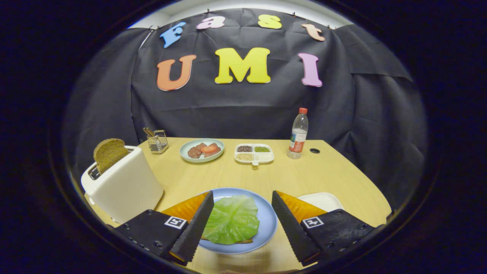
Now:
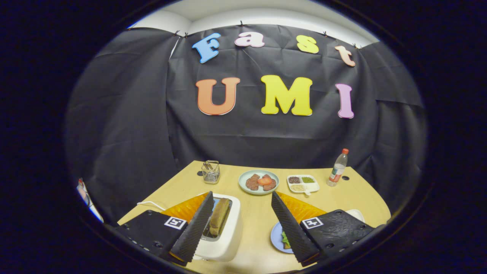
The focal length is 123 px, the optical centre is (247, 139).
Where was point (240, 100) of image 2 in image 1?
[195, 74]
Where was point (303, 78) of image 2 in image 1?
[259, 48]
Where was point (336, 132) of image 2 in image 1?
[302, 101]
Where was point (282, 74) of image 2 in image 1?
[237, 47]
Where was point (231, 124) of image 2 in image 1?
[185, 97]
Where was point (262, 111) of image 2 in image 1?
[216, 81]
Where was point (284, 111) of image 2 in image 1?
[239, 79]
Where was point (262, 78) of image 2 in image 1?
[216, 51]
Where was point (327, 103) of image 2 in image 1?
[288, 71]
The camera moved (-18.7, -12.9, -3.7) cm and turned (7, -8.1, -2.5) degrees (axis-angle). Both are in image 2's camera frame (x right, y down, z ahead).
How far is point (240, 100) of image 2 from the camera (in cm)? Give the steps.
Match in image 1: (195, 74)
Lens distortion: too large to triangulate
Depth ≈ 78.1 cm
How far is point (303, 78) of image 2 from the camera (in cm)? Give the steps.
Match in image 1: (259, 48)
Lens distortion: too large to triangulate
Depth ≈ 69.3 cm
